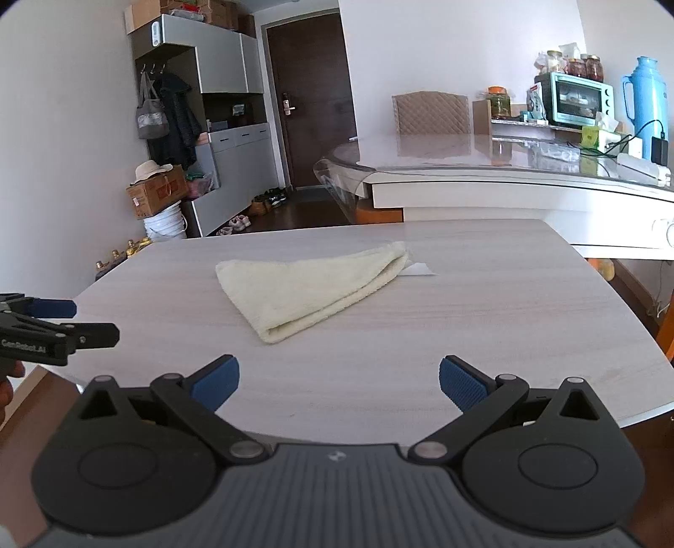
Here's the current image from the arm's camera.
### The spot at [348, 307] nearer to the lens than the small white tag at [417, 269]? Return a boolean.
True

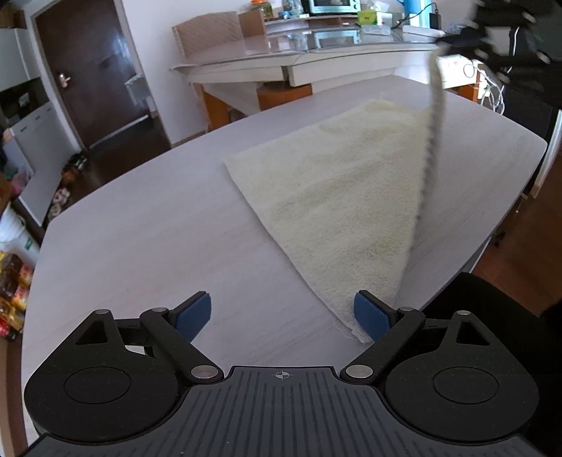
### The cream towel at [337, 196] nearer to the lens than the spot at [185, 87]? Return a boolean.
True

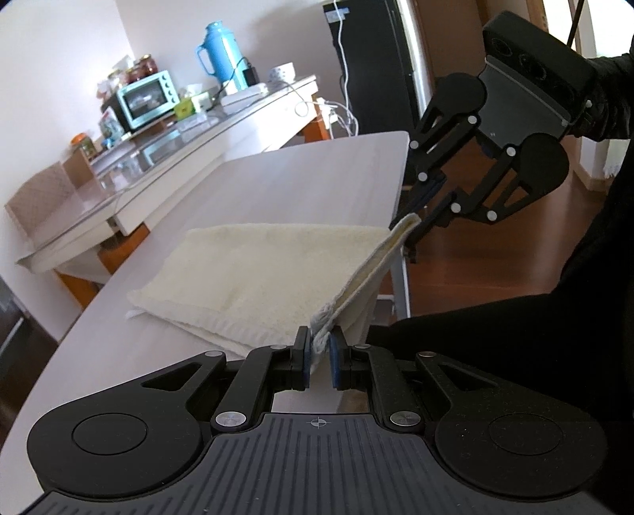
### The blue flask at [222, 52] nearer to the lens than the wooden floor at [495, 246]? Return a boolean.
True

